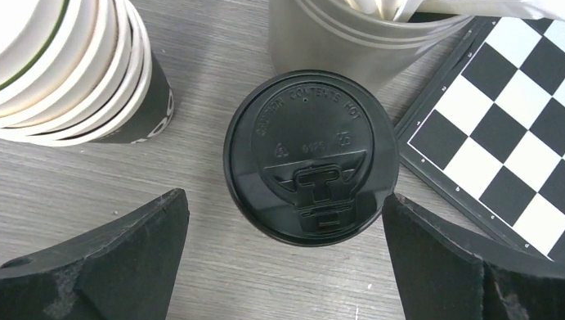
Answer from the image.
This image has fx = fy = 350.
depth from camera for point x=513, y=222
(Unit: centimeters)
27.2 centimeters
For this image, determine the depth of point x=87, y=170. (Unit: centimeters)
27.8 centimeters
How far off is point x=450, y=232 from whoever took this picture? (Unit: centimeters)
9.8 centimeters
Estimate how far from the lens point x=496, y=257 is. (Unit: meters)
0.080 meters
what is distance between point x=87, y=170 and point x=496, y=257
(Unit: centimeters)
28.2 centimeters
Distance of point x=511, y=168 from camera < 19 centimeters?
No
